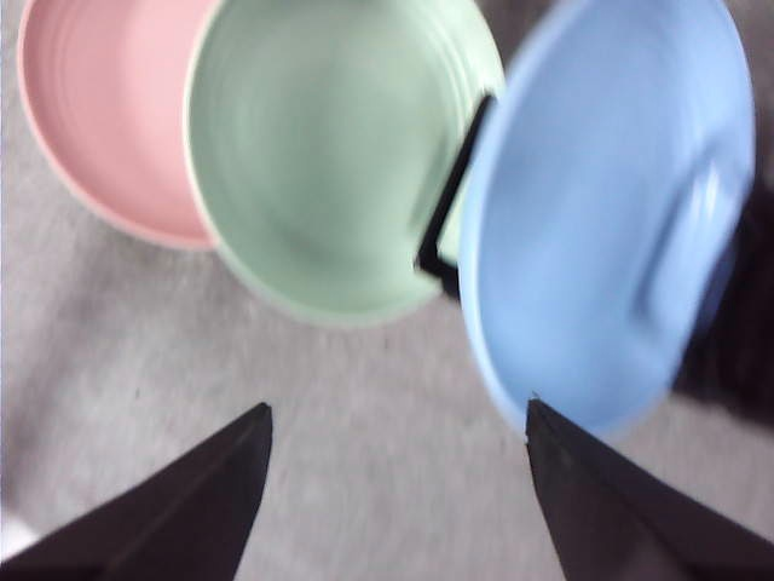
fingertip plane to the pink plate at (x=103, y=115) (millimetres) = 259
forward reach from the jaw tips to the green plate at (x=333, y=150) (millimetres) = 213
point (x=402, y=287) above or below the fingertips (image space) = above
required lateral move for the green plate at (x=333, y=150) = left
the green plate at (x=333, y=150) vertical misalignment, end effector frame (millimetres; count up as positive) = 33
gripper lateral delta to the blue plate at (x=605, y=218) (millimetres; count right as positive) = 100
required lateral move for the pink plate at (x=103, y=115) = left
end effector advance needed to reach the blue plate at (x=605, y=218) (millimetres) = 155
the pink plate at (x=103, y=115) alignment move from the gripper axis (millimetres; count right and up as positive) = [-185, 49]
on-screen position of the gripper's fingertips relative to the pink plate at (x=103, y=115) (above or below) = below
